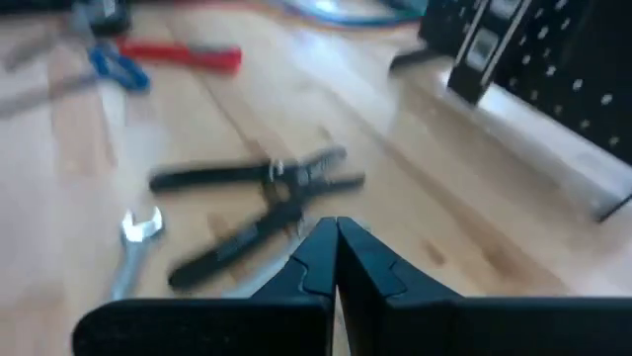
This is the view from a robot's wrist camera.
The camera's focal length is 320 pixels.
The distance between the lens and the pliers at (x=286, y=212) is 23.0 centimetres.
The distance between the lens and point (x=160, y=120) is 29.5 centimetres.
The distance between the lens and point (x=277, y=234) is 22.2 centimetres.
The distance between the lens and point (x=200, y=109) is 31.0 centimetres.
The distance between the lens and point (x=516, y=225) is 24.6 centimetres.
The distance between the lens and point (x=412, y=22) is 48.0 centimetres.
